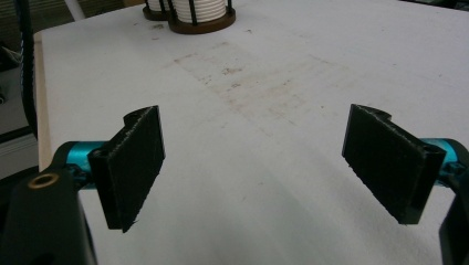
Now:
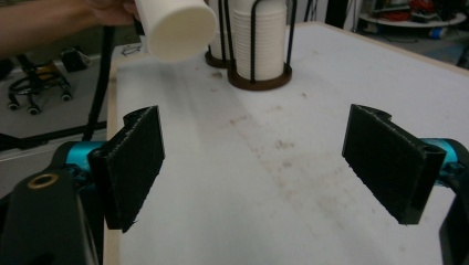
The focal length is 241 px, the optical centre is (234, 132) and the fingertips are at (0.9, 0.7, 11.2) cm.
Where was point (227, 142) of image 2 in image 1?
[172, 78]
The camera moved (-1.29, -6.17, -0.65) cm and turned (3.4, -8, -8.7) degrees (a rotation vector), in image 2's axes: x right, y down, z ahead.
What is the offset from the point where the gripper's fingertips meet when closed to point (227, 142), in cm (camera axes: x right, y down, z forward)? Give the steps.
Match in image 1: (172, 78)
Lens distortion: small
With the camera's turn undone = (172, 78) rotated by (-3.4, 8, 8.7) degrees = (215, 88)
Shift in y = 88 - 142 = -54 px
Pixels from centre = 88 - 132 = -44 px
Depth = (focal length * move down - pixels from centre * move ahead) / shift = (241 * (-6.17) - (-44) * (-0.65)) / (-54) = (-1486.97 - 28.6) / (-54) = -1515.57 / (-54) = 28.1 cm
Right of the camera = (x - centre x) * depth / focal length = (227 - 234) * 28.1 / 241 = -0.8 cm
Down from the camera = (y - centre y) * depth / focal length = (142 - 132) * 28.1 / 241 = 1.2 cm
From the fingertips = (right, down, depth) - fingertips = (-0.8, 1.2, 28.1) - (0.9, 0.7, 11.2) = (-1.7, 0.5, 16.9) cm
If I closed now, would that point be between the fingertips? no
